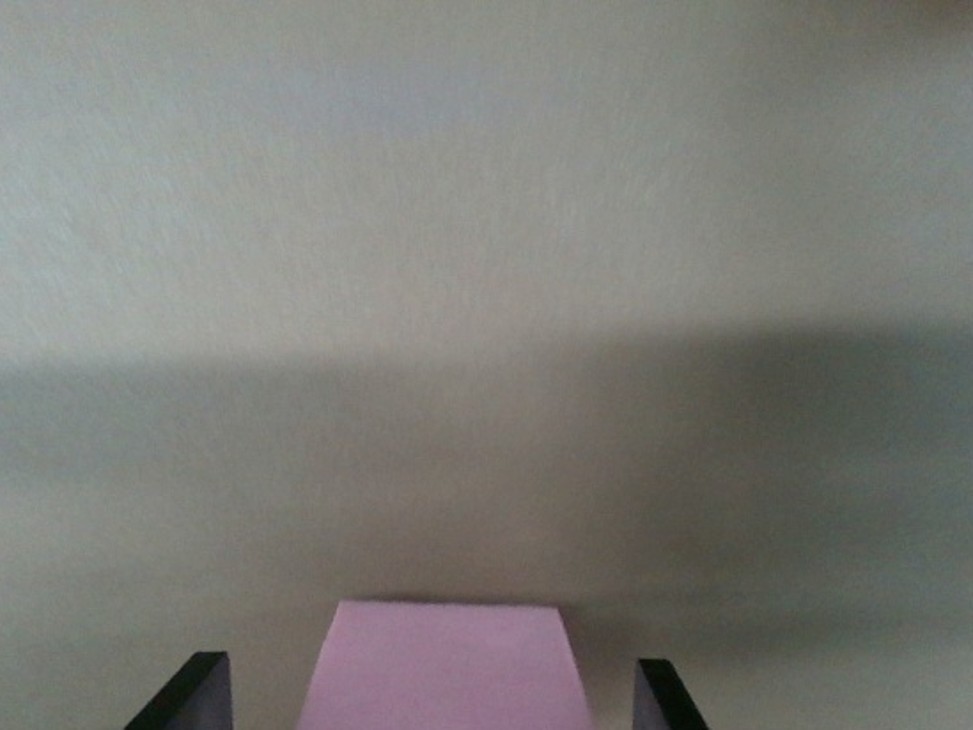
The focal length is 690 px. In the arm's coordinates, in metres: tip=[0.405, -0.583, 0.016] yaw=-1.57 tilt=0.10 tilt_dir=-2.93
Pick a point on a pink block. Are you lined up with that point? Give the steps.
Pink block: pixel (443, 718)
Spot straight below the gripper: (433, 692)
Error right in the image ≈ 0.003 m
Error up in the image ≈ 0.013 m, after correcting for the viewing angle (in raw pixels, the point is below the landing spot)
Image right, in the arm's axes = (cos(yaw), sin(yaw)) = (cos(-1.57), sin(-1.57)) = (0.001, -1.000)
Image up, in the arm's axes = (-sin(yaw), cos(yaw)) = (1.000, 0.001)
Move = error right × image right + error up × image up = 0.003 × (0.001, -1.000) + 0.013 × (1.000, 0.001) = (0.013, -0.003) m
New position = tip + move = (0.405, -0.583) + (0.013, -0.003) = (0.418, -0.586) m
Distance to move = √(0.013² + (-0.003)²) = 0.013 m
Lined up (within 0.02 m)? 0.013 < 0.02, so yes
